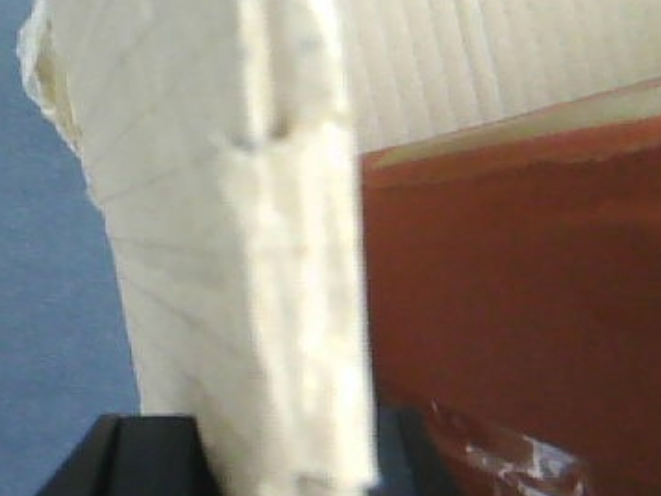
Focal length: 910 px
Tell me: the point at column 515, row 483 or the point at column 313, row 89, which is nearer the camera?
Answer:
That's the point at column 313, row 89.
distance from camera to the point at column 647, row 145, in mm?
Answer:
Depth: 131 mm.
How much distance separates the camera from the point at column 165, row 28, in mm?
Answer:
Its depth is about 96 mm.
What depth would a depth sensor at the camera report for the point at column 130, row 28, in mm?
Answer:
Close to 111 mm.
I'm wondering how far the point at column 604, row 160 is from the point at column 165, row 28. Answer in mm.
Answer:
Somewhere around 74 mm.
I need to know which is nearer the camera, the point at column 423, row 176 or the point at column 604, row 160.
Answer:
The point at column 604, row 160 is nearer.
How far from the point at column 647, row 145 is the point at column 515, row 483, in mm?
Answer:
Around 95 mm, point to point.
